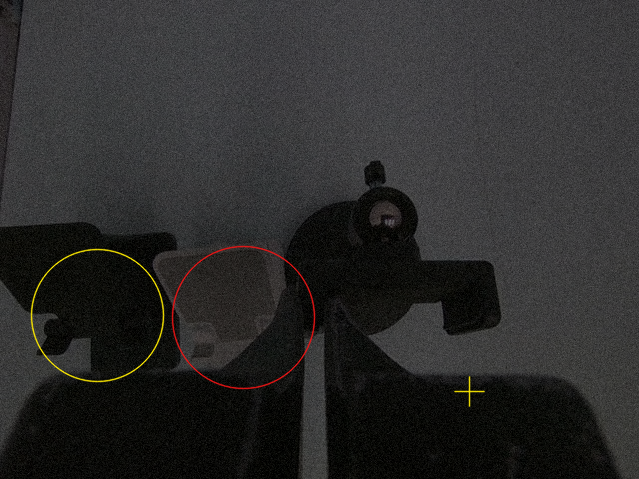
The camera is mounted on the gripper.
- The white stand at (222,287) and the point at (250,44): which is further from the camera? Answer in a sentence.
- The point at (250,44) is more distant.
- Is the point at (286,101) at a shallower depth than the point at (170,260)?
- no
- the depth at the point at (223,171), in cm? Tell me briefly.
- Roughly 34.3 centimetres.
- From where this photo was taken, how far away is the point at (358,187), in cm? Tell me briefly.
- Estimated at 34.2 centimetres.
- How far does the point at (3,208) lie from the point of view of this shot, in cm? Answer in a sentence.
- I'd estimate 33.9 centimetres.
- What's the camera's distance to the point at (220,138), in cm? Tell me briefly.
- Maybe 34.6 centimetres.
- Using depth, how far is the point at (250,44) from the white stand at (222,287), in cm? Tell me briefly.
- Estimated: 24.3 centimetres.
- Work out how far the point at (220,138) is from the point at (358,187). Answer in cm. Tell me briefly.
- Best guess: 13.1 centimetres.
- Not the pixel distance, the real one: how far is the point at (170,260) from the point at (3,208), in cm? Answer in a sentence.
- My estimate is 23.6 centimetres.
